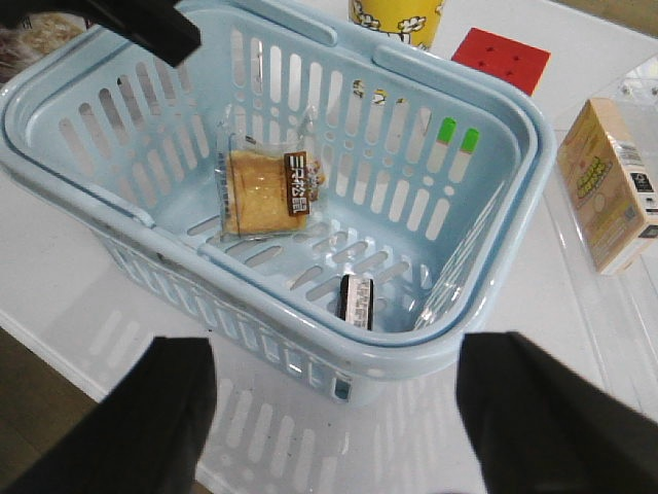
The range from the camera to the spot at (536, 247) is 50cm.
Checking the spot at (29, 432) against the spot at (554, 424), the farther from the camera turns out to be the spot at (29, 432).
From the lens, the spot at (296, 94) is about 43cm away.
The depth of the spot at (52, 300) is 44cm.
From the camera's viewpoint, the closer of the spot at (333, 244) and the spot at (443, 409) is the spot at (443, 409).
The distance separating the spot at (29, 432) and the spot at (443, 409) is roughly 109cm.
